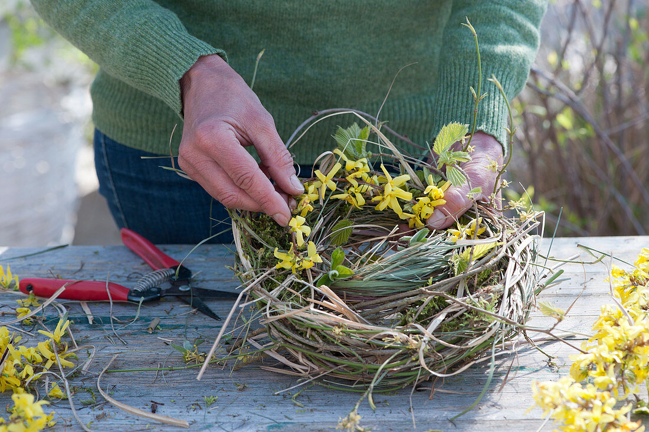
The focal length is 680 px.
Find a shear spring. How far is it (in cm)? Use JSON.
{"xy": [153, 279], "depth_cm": 65.5}
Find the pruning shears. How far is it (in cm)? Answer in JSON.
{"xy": [141, 286], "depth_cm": 64.2}
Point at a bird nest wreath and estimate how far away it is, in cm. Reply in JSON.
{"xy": [387, 267], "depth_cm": 54.2}
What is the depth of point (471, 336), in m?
0.51
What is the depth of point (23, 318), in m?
0.60
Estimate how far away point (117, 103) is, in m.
0.79
